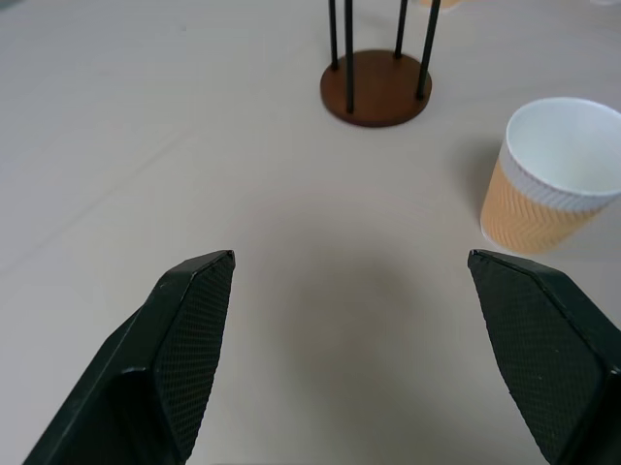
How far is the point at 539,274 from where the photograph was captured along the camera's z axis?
0.248 feet

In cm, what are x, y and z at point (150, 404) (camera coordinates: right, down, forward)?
(-2.6, 2.8, 6.1)

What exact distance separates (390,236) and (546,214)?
99 millimetres

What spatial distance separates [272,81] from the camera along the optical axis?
0.382 m

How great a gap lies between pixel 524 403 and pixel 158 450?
71 millimetres

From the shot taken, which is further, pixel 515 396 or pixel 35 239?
pixel 35 239

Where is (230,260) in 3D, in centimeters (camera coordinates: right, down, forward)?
(-2.1, 0.7, 10.2)

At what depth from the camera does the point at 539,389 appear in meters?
0.073

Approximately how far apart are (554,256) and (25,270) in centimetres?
39.9

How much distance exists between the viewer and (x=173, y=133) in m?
0.363

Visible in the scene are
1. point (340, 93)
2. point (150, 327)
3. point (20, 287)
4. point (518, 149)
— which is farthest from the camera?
point (340, 93)

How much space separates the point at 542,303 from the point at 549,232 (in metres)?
0.185

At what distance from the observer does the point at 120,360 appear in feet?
0.195

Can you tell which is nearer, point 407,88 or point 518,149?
point 518,149

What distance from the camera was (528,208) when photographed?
218 millimetres

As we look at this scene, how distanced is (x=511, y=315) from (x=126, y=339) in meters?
0.077

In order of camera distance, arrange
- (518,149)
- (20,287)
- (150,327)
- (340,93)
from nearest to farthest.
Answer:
(150,327)
(518,149)
(20,287)
(340,93)

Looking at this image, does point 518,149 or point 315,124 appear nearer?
point 518,149

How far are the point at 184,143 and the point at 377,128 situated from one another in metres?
0.177

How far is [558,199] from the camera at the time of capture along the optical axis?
20.0cm

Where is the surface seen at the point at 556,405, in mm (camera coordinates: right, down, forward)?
(44, 31, 68)

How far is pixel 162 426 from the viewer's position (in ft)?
0.209

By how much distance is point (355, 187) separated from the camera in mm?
307
